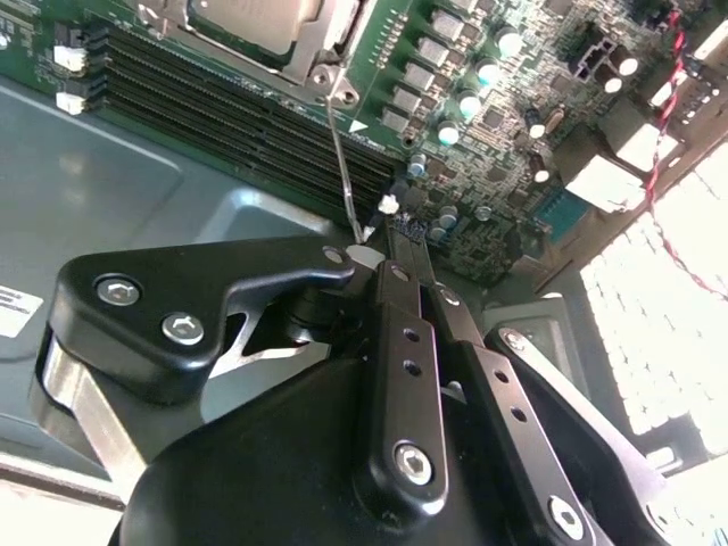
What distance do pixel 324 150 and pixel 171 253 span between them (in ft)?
0.43

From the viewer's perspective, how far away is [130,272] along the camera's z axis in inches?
3.05

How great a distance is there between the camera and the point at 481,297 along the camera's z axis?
0.818ft

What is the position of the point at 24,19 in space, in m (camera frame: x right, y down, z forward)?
(-0.140, -0.104, 0.185)

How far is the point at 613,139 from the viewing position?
168mm

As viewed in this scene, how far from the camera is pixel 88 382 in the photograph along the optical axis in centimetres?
7.0

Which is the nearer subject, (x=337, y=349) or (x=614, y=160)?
(x=337, y=349)

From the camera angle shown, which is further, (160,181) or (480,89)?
(160,181)

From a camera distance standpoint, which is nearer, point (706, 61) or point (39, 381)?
point (39, 381)

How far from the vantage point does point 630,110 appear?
16.6 cm

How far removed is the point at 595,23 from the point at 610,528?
162 mm

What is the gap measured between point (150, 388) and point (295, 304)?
0.04 meters

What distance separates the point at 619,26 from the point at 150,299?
179mm

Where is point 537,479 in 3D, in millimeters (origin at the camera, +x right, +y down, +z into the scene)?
(27, 32, 69)

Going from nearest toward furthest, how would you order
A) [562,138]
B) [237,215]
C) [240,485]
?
[240,485]
[562,138]
[237,215]

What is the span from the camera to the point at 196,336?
0.07 meters

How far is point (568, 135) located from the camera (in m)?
0.19

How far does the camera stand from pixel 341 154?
203 millimetres

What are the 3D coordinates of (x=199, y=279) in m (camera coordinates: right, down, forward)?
(-0.031, 0.002, 0.084)

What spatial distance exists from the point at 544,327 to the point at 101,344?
157 mm

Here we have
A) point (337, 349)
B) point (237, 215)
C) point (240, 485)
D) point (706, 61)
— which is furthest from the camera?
point (237, 215)

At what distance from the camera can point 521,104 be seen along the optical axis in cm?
18.3

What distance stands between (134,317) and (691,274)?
0.16 metres
